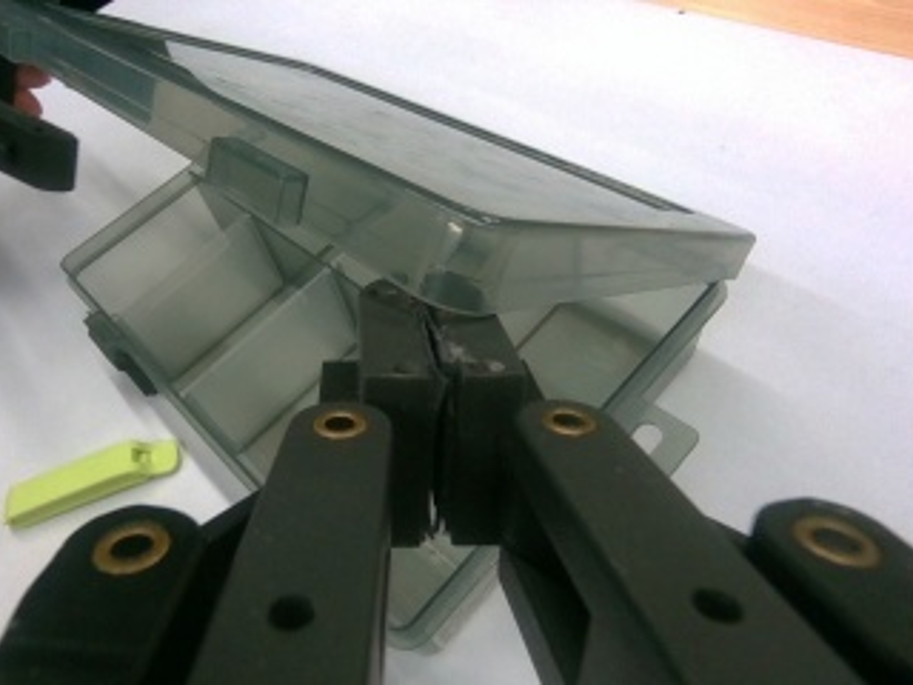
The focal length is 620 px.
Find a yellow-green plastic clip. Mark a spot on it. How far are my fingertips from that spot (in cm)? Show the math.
Where the fingertips would meet: pixel (419, 378), depth ≈ 11.2 cm
Yellow-green plastic clip: pixel (112, 469), depth ≈ 21.4 cm
Forward = object depth - fingertip depth = 21.4 - 11.2 = 10.2 cm
Right of the fingertips ≈ -9.8 cm
Down from the fingertips ≈ 3.8 cm
Distance = sqrt(forward^2 + right^2 + down^2) = sqrt(10.2^2 + (-9.8)^2 + 3.8^2) = 14.6 cm
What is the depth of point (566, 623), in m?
0.07
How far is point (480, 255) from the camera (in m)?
0.09
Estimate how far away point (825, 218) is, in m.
0.22
